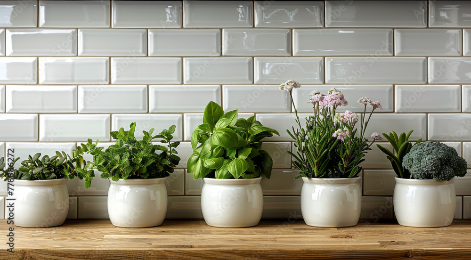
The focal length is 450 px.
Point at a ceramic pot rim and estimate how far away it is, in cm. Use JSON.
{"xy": [231, 181], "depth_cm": 92.7}
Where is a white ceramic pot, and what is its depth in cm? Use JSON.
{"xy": [231, 202], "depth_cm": 93.1}
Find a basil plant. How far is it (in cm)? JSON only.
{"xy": [229, 146], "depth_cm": 92.0}
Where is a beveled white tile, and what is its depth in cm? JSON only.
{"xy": [349, 96], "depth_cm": 105.6}
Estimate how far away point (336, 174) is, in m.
0.960
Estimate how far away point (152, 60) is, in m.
1.056
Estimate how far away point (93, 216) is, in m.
1.048
